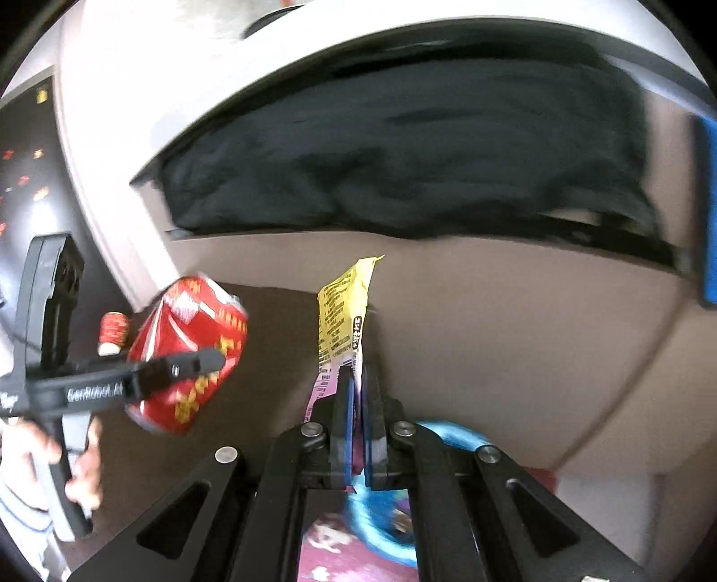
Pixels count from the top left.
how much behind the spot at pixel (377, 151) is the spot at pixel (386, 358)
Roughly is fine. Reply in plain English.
The depth gap between the spot at pixel (377, 151) and the farther spot at pixel (386, 358) is 21 centimetres.
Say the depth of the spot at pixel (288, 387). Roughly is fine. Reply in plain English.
The spot at pixel (288, 387) lies at roughly 27 centimetres from the camera.
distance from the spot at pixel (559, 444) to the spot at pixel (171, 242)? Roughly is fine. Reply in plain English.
The spot at pixel (171, 242) lies at a distance from the spot at pixel (559, 444) of about 93 centimetres.
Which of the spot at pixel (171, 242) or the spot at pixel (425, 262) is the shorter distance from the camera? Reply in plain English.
Out of the spot at pixel (171, 242) and the spot at pixel (425, 262), closest to the camera is the spot at pixel (425, 262).
